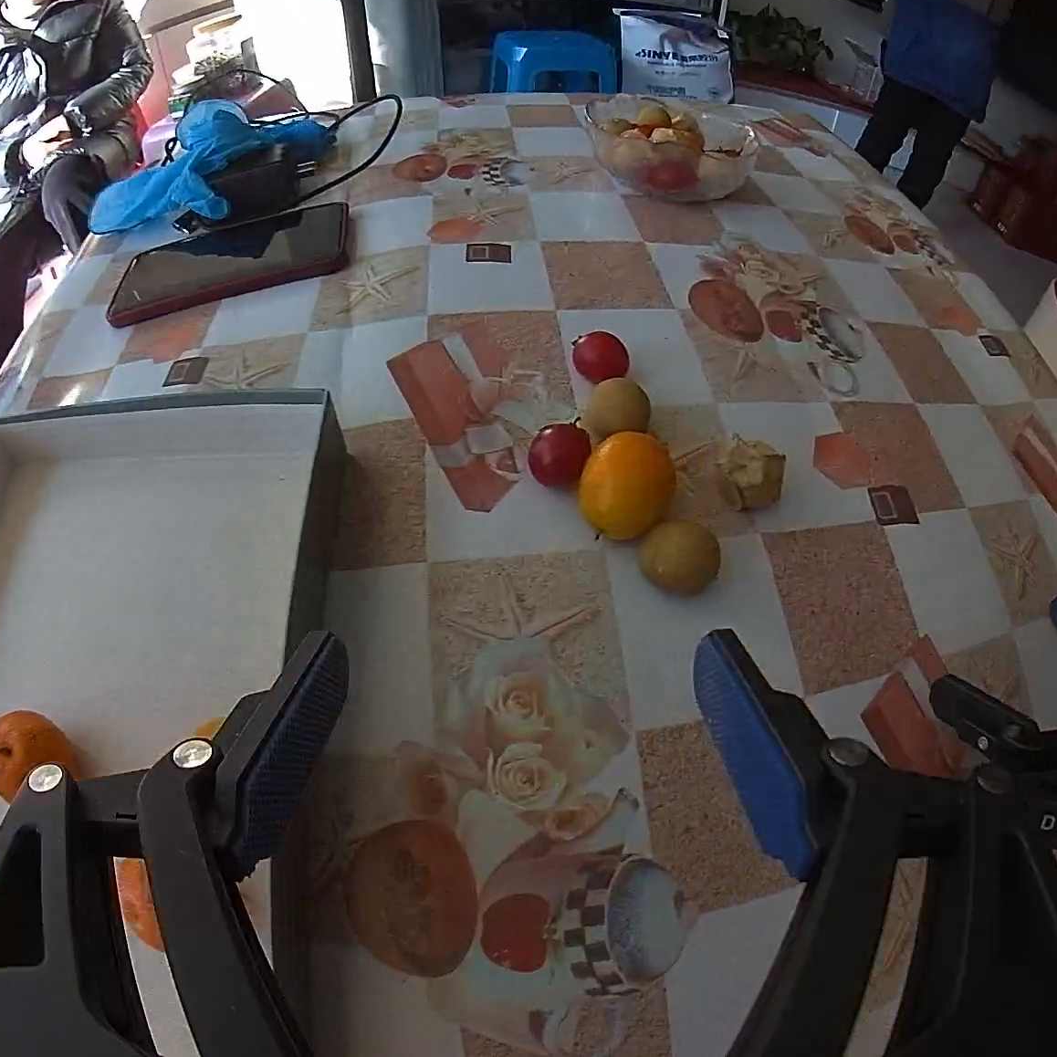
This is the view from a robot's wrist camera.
farthest of the phone seen at (302, 243) and the white tray seen at (124, 569):
The phone.
the orange seen at (626, 482) physical width:
1.2 inches.
